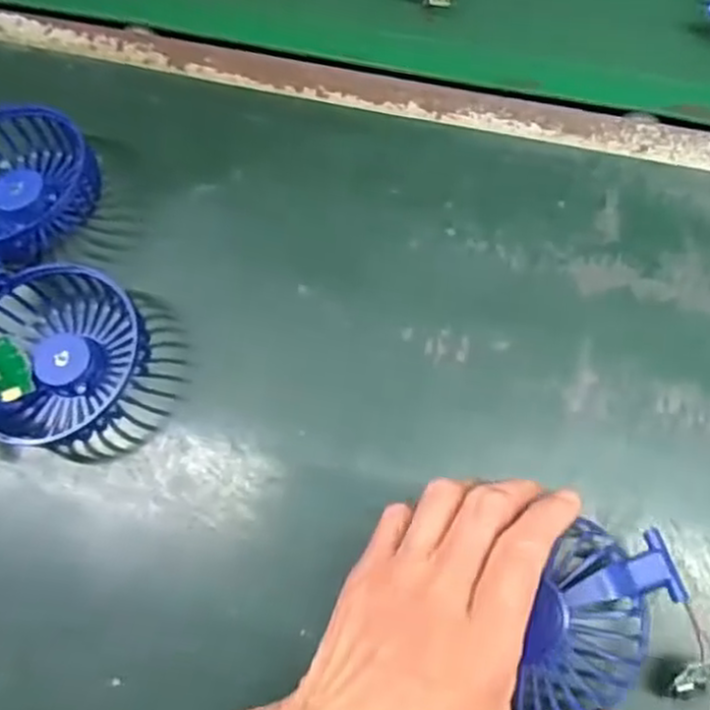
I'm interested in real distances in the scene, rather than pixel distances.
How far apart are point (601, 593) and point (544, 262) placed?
0.565 feet

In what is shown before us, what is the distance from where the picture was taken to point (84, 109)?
1.473 ft

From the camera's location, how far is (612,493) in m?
0.354

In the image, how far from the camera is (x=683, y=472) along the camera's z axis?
35.3 centimetres

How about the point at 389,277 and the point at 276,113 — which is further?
the point at 276,113

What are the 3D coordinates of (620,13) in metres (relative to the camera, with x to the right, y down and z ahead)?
(0.166, -0.214, 0.434)

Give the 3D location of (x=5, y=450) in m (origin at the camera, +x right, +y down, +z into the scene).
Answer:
(-0.179, 0.048, 0.415)

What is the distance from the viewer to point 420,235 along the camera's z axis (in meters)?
0.403

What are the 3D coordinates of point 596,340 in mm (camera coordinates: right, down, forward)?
(126, -7, 375)

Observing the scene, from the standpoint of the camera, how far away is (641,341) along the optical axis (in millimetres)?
371

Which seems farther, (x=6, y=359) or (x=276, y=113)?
(x=276, y=113)

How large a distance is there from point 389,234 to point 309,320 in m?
0.065

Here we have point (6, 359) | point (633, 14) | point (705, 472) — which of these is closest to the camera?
point (705, 472)

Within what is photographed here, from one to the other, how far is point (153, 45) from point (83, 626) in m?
0.330

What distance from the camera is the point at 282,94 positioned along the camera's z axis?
441 mm

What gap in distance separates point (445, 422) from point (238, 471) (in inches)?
4.16

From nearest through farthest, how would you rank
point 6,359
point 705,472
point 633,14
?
point 705,472
point 6,359
point 633,14

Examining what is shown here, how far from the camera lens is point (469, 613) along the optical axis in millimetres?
278

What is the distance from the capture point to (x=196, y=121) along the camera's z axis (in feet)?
1.464

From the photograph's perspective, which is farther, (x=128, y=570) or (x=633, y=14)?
(x=633, y=14)

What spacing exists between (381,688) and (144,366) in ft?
0.662

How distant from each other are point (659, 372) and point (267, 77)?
28.5 centimetres

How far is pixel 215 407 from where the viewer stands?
401 millimetres
